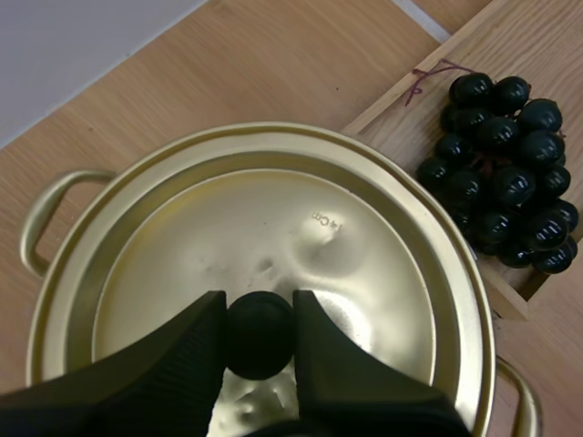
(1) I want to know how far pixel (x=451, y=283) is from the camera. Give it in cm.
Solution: Approx. 15.6cm.
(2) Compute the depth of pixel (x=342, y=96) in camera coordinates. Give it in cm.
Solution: Approx. 25.8cm.
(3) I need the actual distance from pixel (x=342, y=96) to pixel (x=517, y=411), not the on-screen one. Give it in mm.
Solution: Approx. 239mm.
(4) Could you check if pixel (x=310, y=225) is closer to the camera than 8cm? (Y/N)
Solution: N.
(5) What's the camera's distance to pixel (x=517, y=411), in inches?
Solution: Approx. 8.7in.
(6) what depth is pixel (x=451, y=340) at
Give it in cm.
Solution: Approx. 15.3cm.
